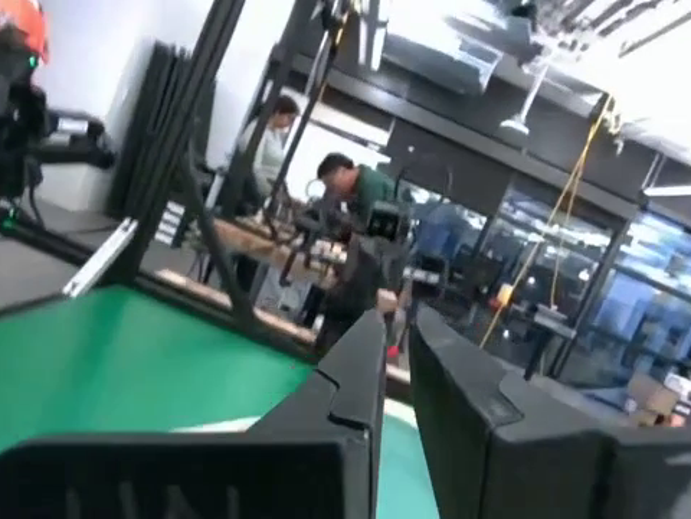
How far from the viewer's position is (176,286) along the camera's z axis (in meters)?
0.798

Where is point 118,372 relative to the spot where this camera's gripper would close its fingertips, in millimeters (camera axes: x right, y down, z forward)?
(-254, 102, 394)

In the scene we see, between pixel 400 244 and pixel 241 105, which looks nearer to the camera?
pixel 400 244

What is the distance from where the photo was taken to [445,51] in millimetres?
3850

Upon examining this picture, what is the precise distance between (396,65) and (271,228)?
296.5cm

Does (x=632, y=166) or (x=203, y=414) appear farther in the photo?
(x=632, y=166)

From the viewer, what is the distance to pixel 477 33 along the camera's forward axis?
3.680 m

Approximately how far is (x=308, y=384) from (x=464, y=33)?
4.232 m

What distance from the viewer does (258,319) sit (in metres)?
0.774

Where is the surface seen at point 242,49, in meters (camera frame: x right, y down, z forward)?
(-0.826, -1.687, 3.782)

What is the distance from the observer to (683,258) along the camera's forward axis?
4.392 meters

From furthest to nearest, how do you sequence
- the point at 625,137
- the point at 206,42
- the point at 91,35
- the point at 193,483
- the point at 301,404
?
the point at 625,137 → the point at 91,35 → the point at 206,42 → the point at 301,404 → the point at 193,483

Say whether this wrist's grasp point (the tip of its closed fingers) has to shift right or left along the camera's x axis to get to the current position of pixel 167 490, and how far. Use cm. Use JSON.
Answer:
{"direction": "left", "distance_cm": 2.8}

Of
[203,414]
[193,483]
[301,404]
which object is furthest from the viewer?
[203,414]

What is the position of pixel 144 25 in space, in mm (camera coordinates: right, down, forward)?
(-1502, -1753, 3529)

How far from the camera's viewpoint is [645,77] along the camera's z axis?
11.117 feet

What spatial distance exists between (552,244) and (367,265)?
13.898 ft

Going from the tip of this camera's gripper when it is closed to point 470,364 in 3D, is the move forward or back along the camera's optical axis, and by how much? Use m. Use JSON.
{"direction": "back", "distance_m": 0.032}

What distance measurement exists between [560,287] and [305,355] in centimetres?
423.0

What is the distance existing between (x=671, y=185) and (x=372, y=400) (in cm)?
531.0

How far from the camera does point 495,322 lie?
3.950m

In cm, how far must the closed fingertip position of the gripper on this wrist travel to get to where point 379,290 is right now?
48.4

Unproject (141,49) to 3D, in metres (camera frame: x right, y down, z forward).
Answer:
(-1.554, -1.601, 3.604)

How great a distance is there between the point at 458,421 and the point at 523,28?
402.1cm

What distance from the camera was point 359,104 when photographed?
169.07 inches

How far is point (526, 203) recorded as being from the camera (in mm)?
4345

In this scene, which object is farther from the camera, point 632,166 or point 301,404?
point 632,166
